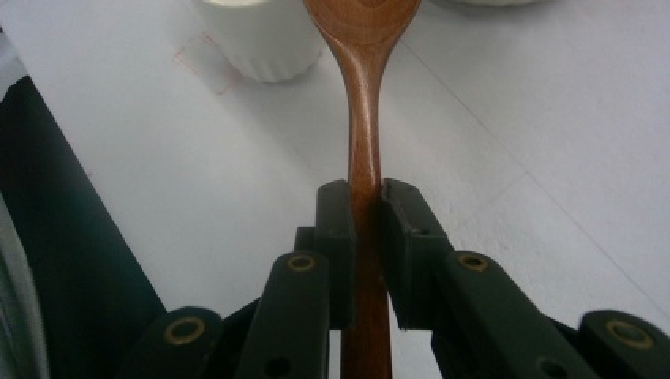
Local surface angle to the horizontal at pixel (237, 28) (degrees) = 89
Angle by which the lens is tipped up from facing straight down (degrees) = 13
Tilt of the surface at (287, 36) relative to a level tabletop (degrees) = 87
